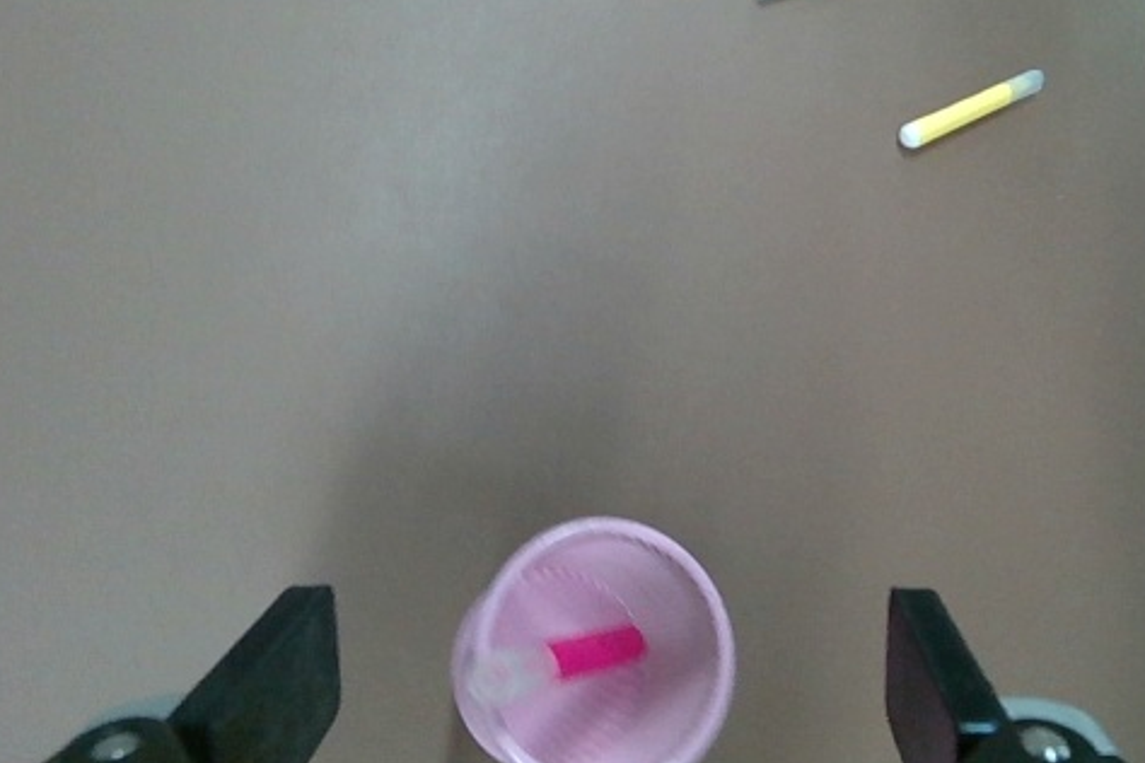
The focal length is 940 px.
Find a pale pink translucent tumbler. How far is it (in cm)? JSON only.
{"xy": [602, 740], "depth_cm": 38.5}
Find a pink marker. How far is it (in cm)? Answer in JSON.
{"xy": [506, 674], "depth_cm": 30.1}
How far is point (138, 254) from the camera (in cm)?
41.4
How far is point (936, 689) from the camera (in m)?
0.121
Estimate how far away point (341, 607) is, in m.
0.383
